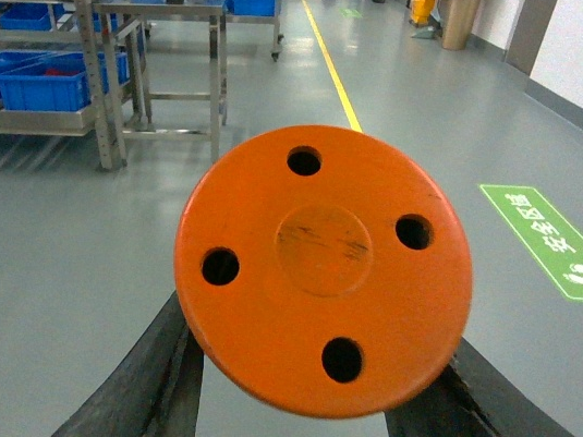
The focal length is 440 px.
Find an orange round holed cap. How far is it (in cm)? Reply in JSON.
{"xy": [323, 263], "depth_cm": 6.6}
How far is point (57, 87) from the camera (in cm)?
184.6
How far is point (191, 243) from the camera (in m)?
0.066
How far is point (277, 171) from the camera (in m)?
0.068
